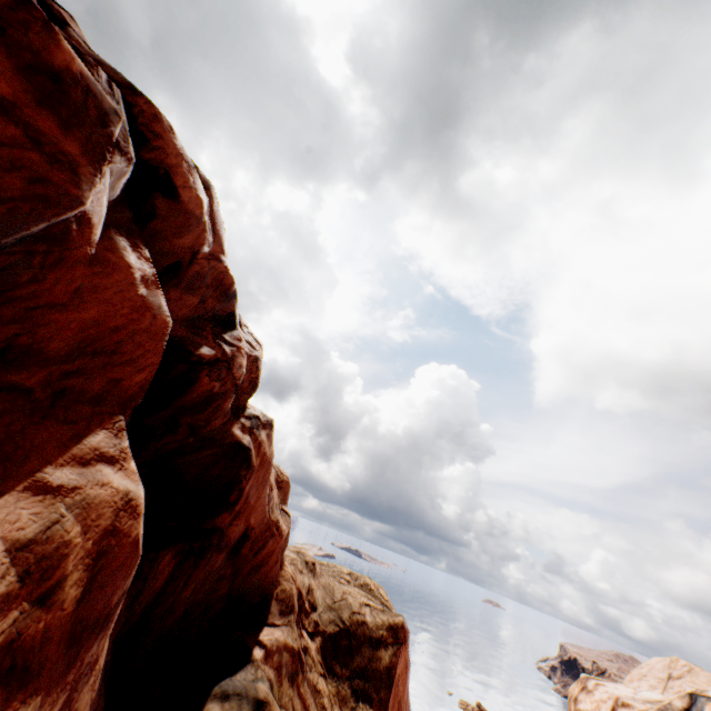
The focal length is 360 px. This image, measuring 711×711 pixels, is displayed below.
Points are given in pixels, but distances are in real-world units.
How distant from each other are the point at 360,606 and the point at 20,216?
18.9 m

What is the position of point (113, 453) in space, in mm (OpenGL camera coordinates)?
(-3406, -1386, -5012)

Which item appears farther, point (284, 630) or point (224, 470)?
point (284, 630)

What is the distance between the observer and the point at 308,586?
1594 cm

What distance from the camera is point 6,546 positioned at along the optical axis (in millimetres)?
3207

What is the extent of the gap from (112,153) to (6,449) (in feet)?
11.3

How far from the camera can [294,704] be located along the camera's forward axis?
1020 cm

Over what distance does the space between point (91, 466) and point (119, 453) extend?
0.62 meters

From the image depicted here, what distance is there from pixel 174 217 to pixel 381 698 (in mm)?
16997

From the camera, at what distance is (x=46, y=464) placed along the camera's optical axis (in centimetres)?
397

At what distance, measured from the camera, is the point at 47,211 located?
113 inches

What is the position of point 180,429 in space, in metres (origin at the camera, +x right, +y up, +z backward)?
(-4.29, -1.81, -8.71)

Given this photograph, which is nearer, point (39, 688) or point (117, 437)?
point (39, 688)

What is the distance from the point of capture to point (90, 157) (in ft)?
9.60

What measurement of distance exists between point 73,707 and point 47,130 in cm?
600

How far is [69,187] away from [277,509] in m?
13.9

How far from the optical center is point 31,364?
4.09 metres

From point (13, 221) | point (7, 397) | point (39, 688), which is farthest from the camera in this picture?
point (7, 397)

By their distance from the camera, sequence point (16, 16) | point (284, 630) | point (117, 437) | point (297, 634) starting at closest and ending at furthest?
1. point (16, 16)
2. point (117, 437)
3. point (284, 630)
4. point (297, 634)

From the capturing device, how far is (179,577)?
8.29 m

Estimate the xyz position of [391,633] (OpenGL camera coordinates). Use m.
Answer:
(1.57, -12.08, -15.44)

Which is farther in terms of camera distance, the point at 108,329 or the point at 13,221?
the point at 108,329

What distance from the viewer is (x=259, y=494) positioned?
455 inches
